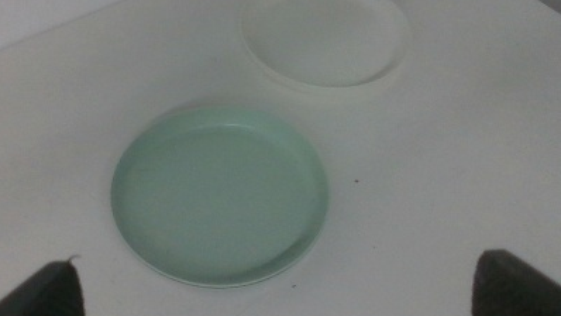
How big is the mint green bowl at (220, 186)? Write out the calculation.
Physical span ≈ 18.5 cm
Edge pixels: (112, 197), (327, 197)
Apparent span = 327 − 112 = 215 px
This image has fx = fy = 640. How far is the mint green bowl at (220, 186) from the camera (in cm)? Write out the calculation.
Distance from the camera = focal length × physical span ÷ apparent span = 640 × 18.5 ÷ 215 = 55.1 cm
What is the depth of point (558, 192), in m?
0.58
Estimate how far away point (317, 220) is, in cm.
53.2
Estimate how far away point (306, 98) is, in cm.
64.1
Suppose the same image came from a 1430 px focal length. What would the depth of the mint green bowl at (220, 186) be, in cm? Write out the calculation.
Distance from the camera = focal length × physical span ÷ apparent span = 1430 × 18.5 ÷ 215 = 123.0 cm
